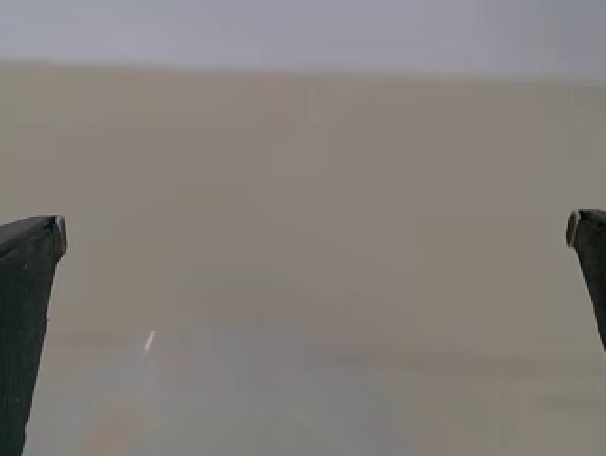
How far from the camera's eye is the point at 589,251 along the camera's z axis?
0.100 meters

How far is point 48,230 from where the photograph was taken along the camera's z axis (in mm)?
99

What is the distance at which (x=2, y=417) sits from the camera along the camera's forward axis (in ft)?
0.273

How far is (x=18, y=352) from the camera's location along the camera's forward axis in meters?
0.088

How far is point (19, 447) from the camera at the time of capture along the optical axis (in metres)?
0.090
